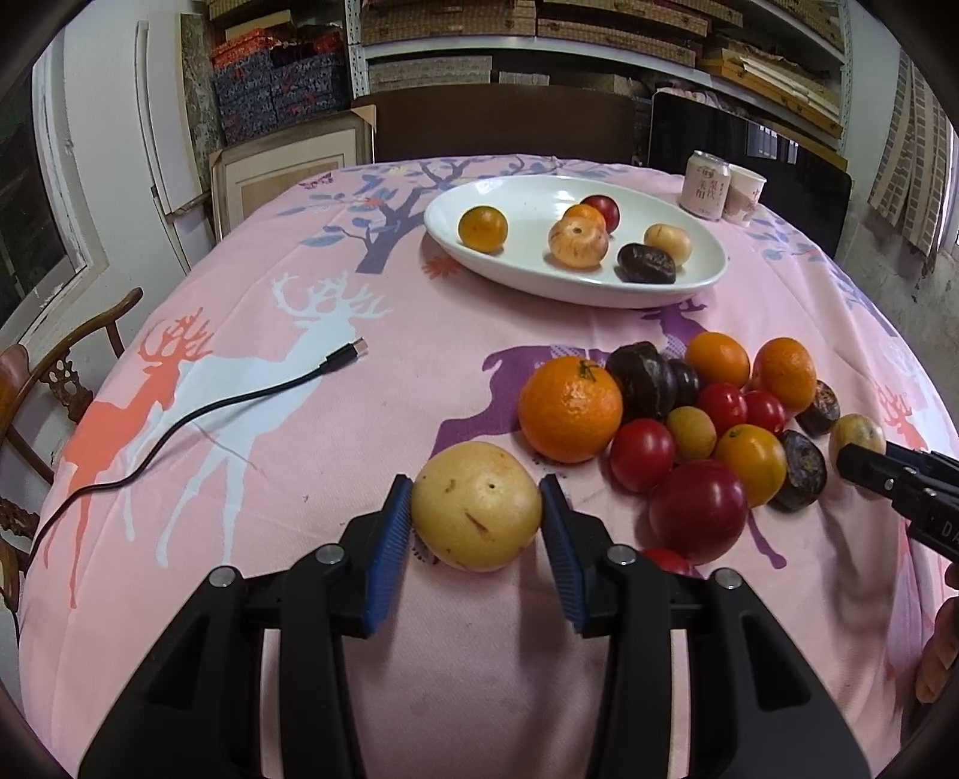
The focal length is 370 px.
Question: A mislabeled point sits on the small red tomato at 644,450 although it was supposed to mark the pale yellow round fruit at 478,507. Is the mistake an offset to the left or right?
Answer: right

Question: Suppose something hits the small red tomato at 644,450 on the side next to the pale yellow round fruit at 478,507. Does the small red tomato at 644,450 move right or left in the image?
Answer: right

